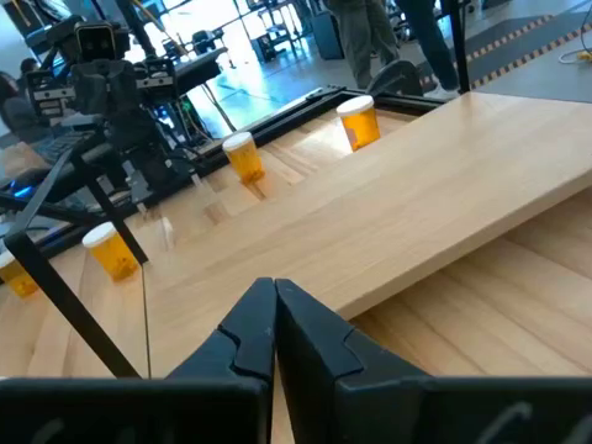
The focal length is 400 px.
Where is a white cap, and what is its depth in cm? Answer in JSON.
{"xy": [355, 105], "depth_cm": 50.0}
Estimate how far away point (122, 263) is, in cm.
51.8
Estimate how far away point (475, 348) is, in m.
0.242
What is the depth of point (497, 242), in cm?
30.2
